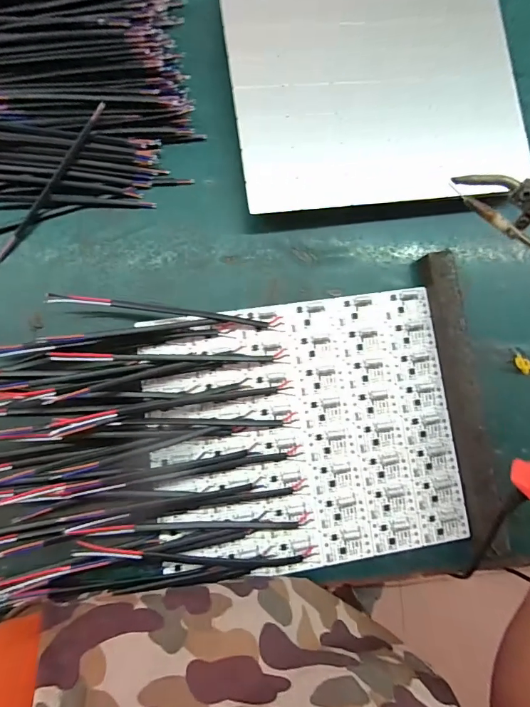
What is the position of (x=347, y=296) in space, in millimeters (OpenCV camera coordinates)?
(68, -48, 333)

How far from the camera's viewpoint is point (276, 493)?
0.312m

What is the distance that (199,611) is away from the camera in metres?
0.232

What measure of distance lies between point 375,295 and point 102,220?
22.8cm

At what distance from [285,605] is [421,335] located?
22.5 centimetres

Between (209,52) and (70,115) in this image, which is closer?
(70,115)

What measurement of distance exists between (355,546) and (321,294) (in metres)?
0.200

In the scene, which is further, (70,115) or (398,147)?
(398,147)

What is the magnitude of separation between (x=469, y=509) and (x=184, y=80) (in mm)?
417

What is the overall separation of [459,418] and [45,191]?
36.8cm

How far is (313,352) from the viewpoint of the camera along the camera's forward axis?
1.063 ft

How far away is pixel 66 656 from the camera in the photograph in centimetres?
17.8

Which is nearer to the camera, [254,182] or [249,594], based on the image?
[249,594]

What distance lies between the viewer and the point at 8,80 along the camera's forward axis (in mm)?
283

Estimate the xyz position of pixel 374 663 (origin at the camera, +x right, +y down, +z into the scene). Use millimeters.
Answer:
(65, 184, 247)

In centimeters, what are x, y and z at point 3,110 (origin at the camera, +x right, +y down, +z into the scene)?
(-19.4, -18.0, 28.4)

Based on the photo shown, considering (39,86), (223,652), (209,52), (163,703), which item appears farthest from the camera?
(209,52)

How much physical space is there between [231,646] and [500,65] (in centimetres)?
47.6

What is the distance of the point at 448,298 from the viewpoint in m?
0.325

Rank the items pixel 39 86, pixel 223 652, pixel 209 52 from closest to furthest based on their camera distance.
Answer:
pixel 223 652 < pixel 39 86 < pixel 209 52

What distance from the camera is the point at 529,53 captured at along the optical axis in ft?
1.266

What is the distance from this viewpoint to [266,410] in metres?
0.315

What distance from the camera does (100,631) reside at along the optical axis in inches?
7.82
